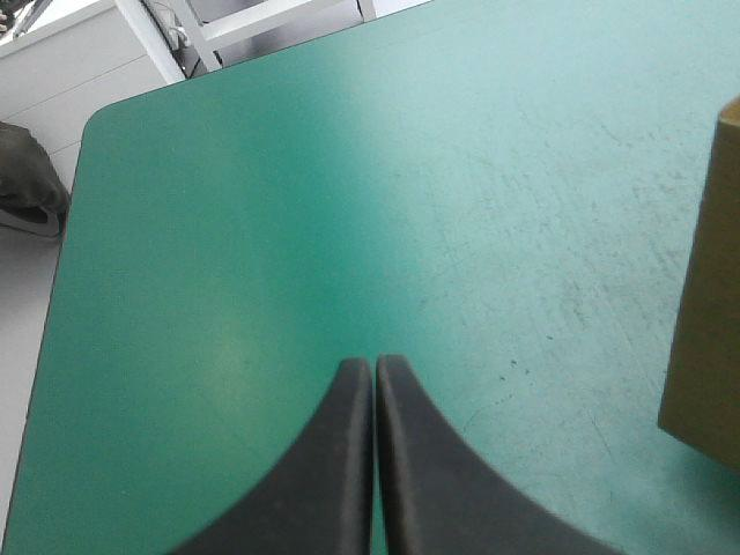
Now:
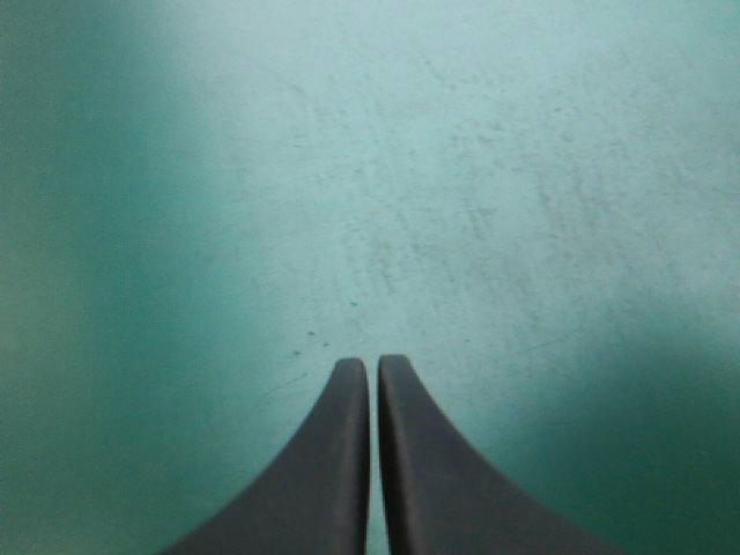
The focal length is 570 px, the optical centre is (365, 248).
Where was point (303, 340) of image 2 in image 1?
[507, 368]
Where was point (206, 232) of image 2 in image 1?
[418, 281]
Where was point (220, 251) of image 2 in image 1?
[430, 296]
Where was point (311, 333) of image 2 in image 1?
[513, 362]
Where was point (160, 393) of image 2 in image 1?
hidden
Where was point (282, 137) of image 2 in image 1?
[475, 201]
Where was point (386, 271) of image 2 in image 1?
[578, 309]
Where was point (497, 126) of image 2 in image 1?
[678, 175]
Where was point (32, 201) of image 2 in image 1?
[289, 264]
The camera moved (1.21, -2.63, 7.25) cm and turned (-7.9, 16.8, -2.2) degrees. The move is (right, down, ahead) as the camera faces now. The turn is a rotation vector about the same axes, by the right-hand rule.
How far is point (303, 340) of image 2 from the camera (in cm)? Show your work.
Match in image 1: (507, 368)
Lens distortion: small
Without the rotation = (507, 368) rotated by (7.9, -16.8, 2.2) degrees = (333, 287)
Shift in y = 287 - 340 = -53 px
Pixels from centre = 287 - 248 = 39 px
Depth = (focal length * move down - pixels from centre * move ahead) / shift = (570 * (-2.63) - 39 * 7.25) / (-53) = (-1499.1 - 282.75) / (-53) = -1781.85 / (-53) = 33.6 cm
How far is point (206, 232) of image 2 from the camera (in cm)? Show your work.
Match in image 1: (418, 281)
Lens distortion: small
Without the rotation = (418, 281) rotated by (7.9, -16.8, 2.2) degrees = (249, 200)
Shift in x = 249 - 206 = 43 px
Pixels from centre = 249 - 365 = -116 px
Depth = (focal length * move right - pixels from centre * move ahead) / shift = (570 * 1.21 - (-116) * 7.25) / 43 = (689.7 - (-841)) / 43 = 1530.7 / 43 = 35.6 cm
